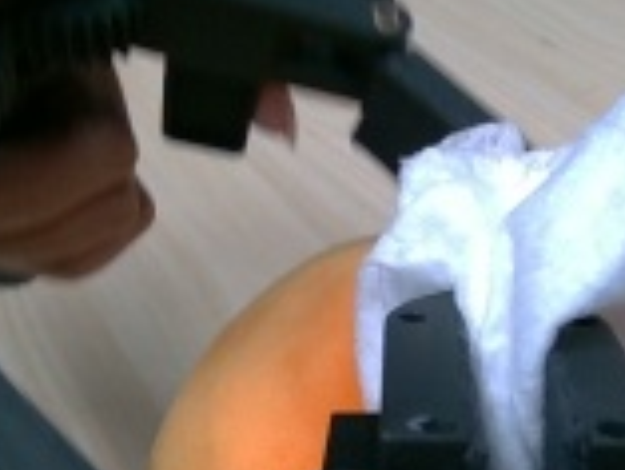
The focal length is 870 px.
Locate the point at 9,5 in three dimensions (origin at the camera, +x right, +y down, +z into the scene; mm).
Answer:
(-48, -36, 147)

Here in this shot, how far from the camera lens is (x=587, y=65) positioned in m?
0.389

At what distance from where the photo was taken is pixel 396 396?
0.257ft

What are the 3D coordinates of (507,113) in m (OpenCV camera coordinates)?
(0.084, -0.052, 0.369)

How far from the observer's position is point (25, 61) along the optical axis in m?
0.154

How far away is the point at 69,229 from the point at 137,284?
0.136 meters

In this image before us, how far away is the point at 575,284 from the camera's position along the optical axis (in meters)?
0.089

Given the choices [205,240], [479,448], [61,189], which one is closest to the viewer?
[479,448]

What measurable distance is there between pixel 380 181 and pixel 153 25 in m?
0.199

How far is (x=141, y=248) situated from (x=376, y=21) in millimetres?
198

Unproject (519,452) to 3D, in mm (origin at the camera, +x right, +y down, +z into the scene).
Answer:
(21, 22, 85)

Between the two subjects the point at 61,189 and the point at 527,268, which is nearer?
the point at 527,268

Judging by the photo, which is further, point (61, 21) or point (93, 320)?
point (93, 320)

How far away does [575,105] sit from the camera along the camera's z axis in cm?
36.5

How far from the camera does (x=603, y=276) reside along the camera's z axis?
0.089 meters

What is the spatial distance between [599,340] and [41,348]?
251 millimetres

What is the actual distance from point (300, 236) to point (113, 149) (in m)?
0.153

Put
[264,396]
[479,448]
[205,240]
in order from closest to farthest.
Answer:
[479,448] → [264,396] → [205,240]

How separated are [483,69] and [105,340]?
8.22 inches

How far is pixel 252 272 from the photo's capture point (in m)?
0.318

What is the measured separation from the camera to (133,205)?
19.9cm

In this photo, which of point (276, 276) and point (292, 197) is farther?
point (292, 197)

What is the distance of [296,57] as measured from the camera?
162 millimetres
